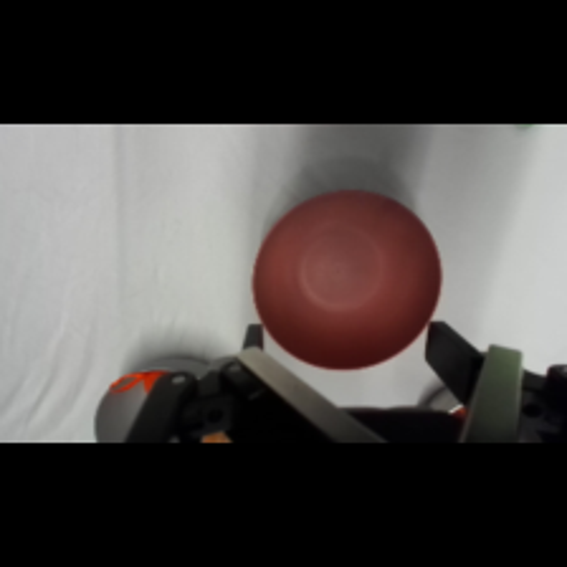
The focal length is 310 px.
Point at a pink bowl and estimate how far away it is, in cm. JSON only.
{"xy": [345, 279], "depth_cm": 33.9}
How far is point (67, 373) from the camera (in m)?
0.398
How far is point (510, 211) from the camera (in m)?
0.316
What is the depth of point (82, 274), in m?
0.361
